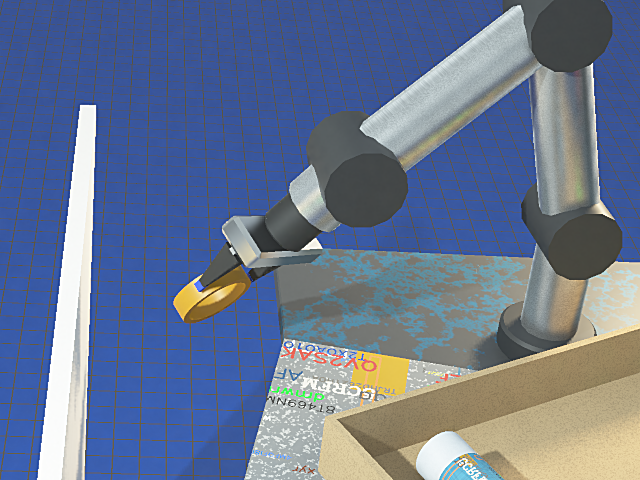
Seen from the camera, the point at 470,80 lies at a depth of 161 centimeters.
Taking depth into account, the point at 509,453 and the point at 111,153 are 214 centimeters apart.
The point at 509,453 appears at a camera distance of 169 centimeters.
In this photo, of the point at 16,94 and the point at 533,71, the more distant one is the point at 16,94.
